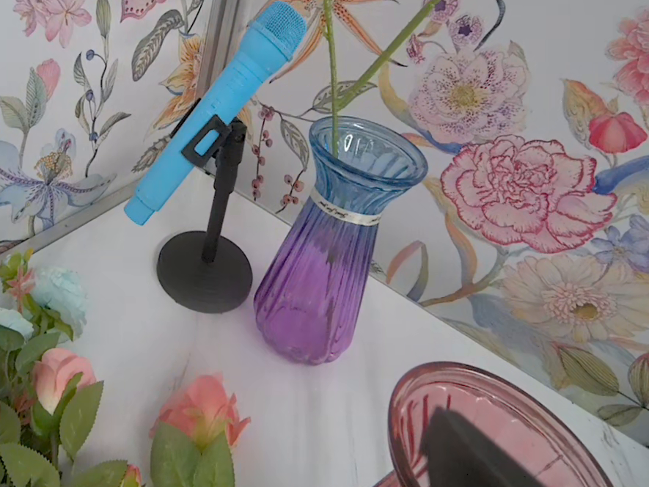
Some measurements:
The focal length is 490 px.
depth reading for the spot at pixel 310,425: 495 mm.
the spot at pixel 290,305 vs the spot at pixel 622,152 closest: The spot at pixel 290,305.
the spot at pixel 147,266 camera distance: 548 mm.
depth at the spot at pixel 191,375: 477 mm.
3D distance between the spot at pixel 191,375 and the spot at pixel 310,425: 116 mm.
